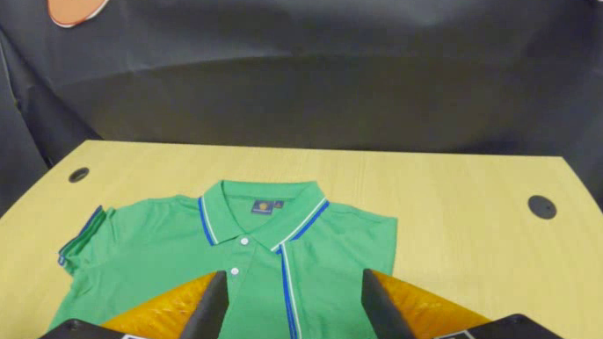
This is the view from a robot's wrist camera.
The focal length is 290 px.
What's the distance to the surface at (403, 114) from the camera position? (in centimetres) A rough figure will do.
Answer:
41 centimetres.
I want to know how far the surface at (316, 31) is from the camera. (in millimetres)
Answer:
336 millimetres.
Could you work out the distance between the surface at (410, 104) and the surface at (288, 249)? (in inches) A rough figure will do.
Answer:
11 inches.
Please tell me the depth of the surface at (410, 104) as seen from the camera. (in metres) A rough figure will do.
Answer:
0.39 metres.
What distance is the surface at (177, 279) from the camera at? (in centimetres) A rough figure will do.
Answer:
27 centimetres.
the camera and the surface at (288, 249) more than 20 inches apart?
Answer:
No.
